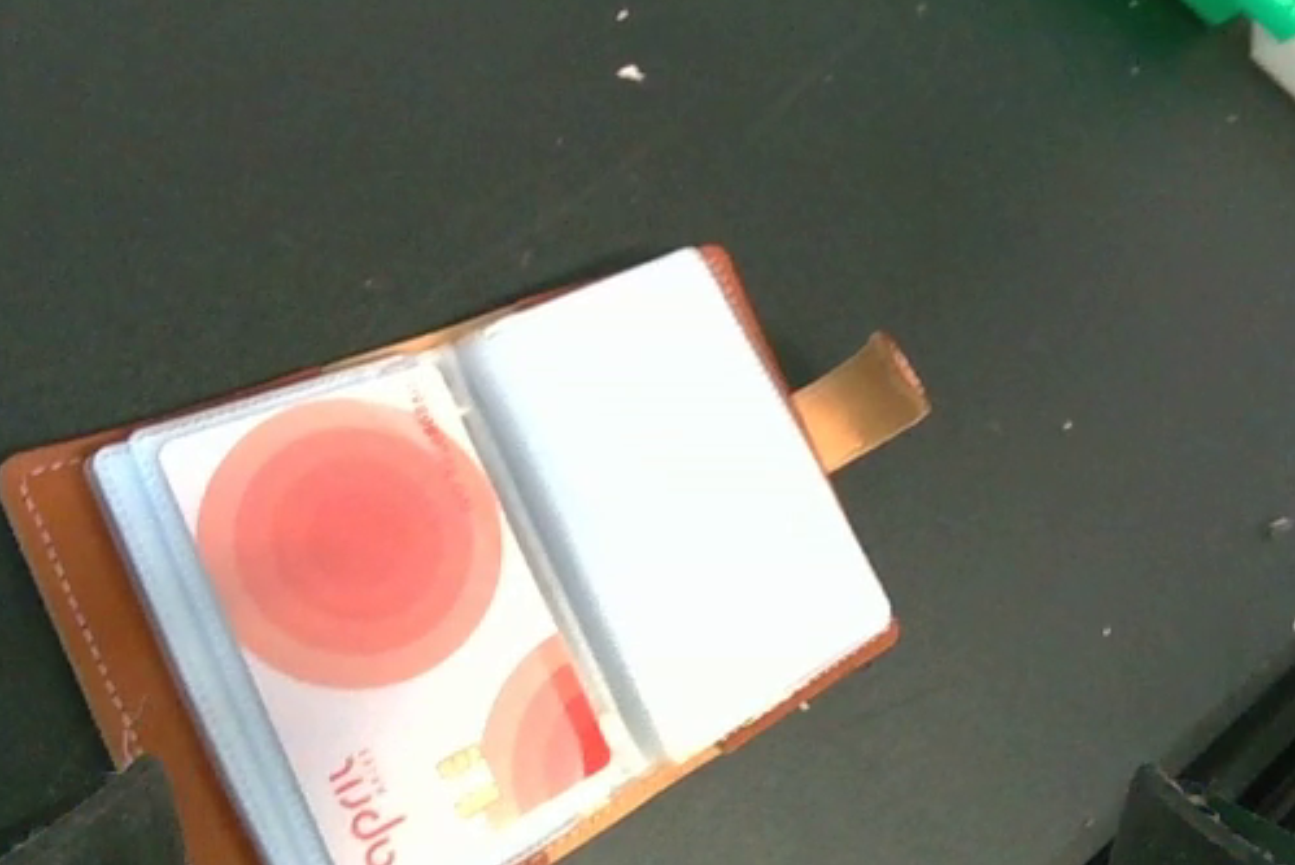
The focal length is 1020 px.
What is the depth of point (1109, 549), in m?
0.289
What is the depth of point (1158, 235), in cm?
34.4
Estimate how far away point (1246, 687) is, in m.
0.302
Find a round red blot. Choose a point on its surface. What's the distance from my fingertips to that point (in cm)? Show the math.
Where the fingertips would meet: at (648, 828), depth ≈ 9.6 cm
Round red blot: at (349, 528), depth ≈ 18.2 cm
Ahead = object depth - fingertip depth = 18.2 - 9.6 = 8.6 cm
Right of the fingertips ≈ -5.3 cm
Down from the fingertips ≈ -2.4 cm
Straight-line distance = √(ahead² + right² + down²) = √(8.6² + (-5.3)² + (-2.4)²) = 10.4 cm
